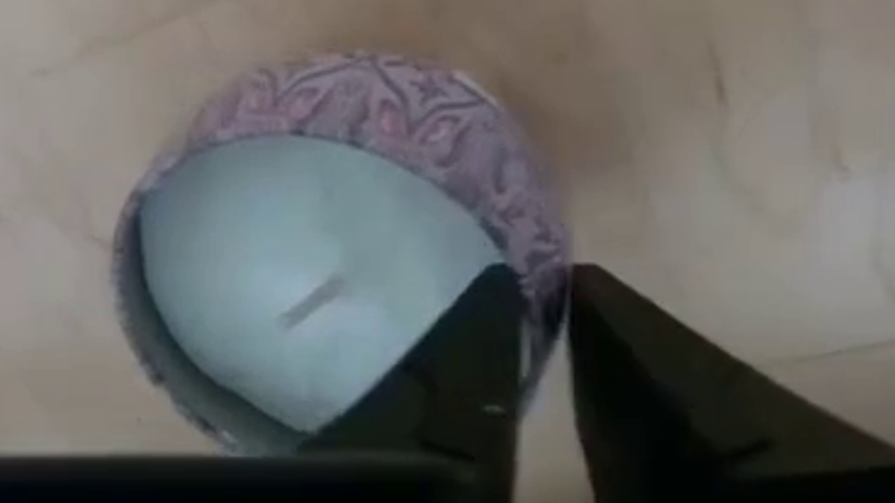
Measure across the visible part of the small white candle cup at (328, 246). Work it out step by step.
Actual size ≈ 6.2 cm
Opposite edges: (119, 296), (552, 194)
Size in the image = √((552 − 119)² + (296 − 194)²) = 445 px
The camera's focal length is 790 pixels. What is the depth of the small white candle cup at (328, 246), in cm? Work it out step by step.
Depth = focal length × actual size ÷ size in the image = 790 × 6.2 ÷ 445 = 11.0 cm
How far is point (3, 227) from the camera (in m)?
0.161
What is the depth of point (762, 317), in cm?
13.6
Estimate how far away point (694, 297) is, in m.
0.137
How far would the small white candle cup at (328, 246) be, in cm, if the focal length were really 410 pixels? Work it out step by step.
Depth = focal length × actual size ÷ size in the image = 410 × 6.2 ÷ 445 = 5.7 cm
